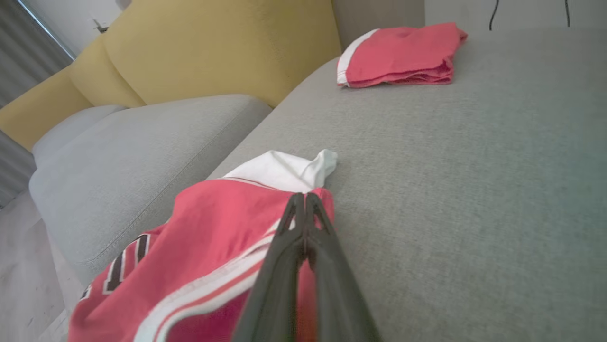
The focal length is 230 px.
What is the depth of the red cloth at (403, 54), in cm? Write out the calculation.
Actual span ≈ 14.5 cm
Endpoints: (340, 58), (455, 52)
Apparent span = √((455 - 340)² + (58 - 52)²) = 115 px
Distance = focal length · actual span / apparent span = 230 · 14.5 / 115 = 29.0 cm
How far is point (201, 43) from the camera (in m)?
0.640
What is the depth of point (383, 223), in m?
0.171
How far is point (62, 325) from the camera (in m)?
0.734
